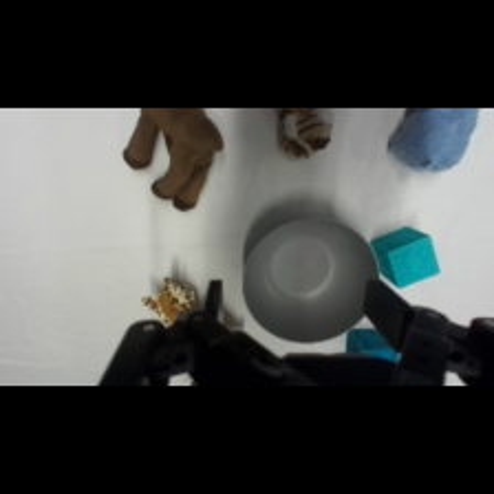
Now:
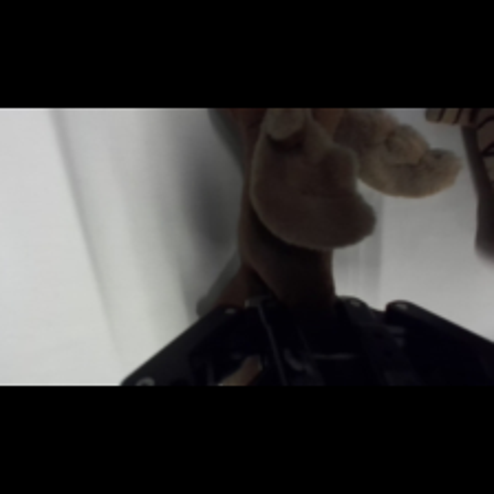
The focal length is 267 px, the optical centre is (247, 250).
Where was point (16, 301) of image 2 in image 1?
[31, 127]
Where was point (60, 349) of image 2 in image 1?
[51, 162]
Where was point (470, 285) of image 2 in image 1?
[275, 160]
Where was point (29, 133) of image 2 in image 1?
out of view
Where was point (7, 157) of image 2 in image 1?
out of view
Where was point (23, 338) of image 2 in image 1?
[30, 151]
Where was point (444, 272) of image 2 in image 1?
[262, 150]
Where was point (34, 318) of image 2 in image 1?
[39, 140]
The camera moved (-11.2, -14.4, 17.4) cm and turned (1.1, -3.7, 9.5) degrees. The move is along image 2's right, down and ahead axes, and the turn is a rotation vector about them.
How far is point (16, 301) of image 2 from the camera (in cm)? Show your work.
Same point in image 1: (31, 127)
Lens distortion: small
Corrected for the turn = (31, 127) rotated by (-1.1, 3.7, -9.5) degrees = (44, 173)
Parallax in y = 173 - 301 = -128 px
Pixels from centre = 173 - 250 = -77 px
Depth = (focal length * move down - pixels from centre * move ahead) / parallax = (267 * (-14.4) - (-77) * 17.4) / (-128) = (-3844.8 - (-1339.8)) / (-128) = -2505 / (-128) = 19.6 cm
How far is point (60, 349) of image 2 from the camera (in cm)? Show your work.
Same point in image 1: (51, 162)
Lens distortion: small
Corrected for the turn = (51, 162) rotated by (-1.1, 3.7, -9.5) degrees = (67, 202)
Parallax in y = 202 - 349 = -147 px
Pixels from centre = 202 - 250 = -48 px
Depth = (focal length * move down - pixels from centre * move ahead) / parallax = (267 * (-14.4) - (-48) * 17.4) / (-147) = (-3844.8 - (-835.2)) / (-147) = -3009.6 / (-147) = 20.5 cm
